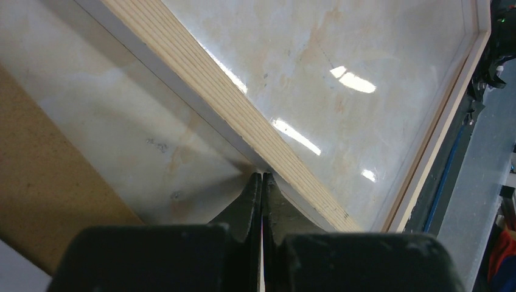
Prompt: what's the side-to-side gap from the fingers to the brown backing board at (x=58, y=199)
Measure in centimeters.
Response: left by 7.4 centimeters

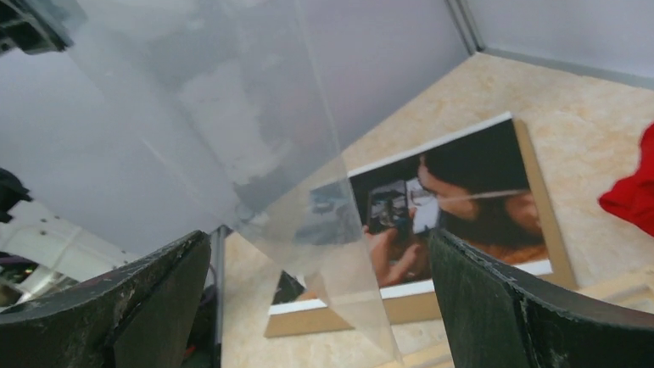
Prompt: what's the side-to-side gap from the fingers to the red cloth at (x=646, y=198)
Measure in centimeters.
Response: right by 28.7 centimeters

